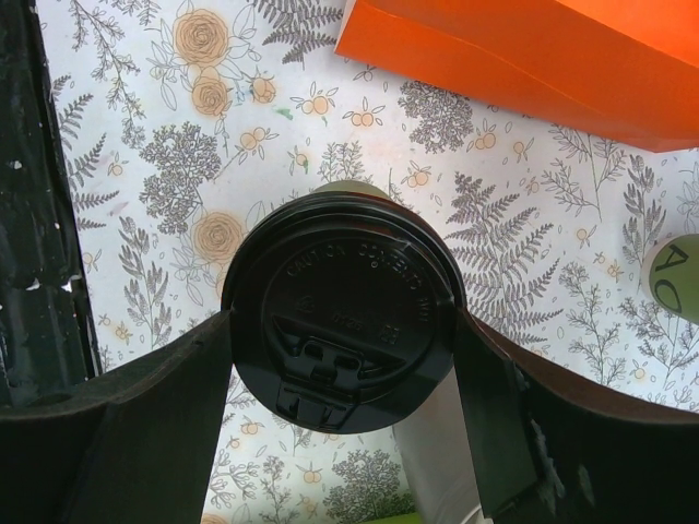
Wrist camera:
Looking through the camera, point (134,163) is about 32.4 cm away.
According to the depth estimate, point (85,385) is 8.5 cm from the camera.
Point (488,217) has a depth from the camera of 34.1 cm.
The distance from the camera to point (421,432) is 29.2 cm.
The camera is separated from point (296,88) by 32.1 cm.
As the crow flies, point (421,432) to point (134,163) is 28.8 cm.
